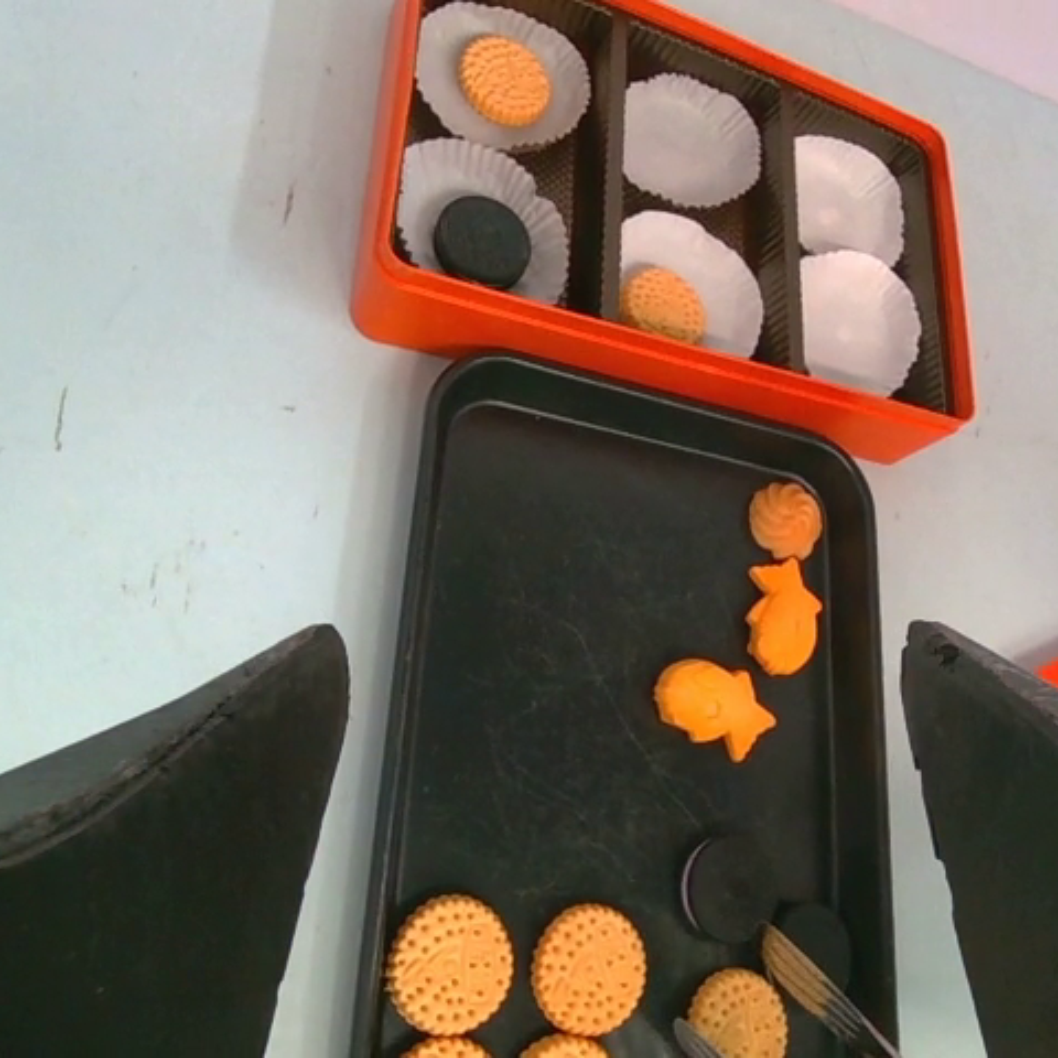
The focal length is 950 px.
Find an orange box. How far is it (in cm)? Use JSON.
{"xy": [417, 309], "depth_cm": 39.6}
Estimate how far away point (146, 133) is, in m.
0.403
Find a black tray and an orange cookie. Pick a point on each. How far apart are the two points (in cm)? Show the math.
Black tray: pixel (585, 552), depth ≈ 44.2 cm
Orange cookie: pixel (591, 957), depth ≈ 37.9 cm
Gap across the image ≈ 16.2 cm
Depth gap = 44.2 − 37.9 = 6.3 cm
Distance = √(gap across the image² + depth gap²) = √(16.2² + 6.3²) = 17.4 cm
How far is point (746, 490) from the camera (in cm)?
49.4
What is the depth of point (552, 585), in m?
0.430
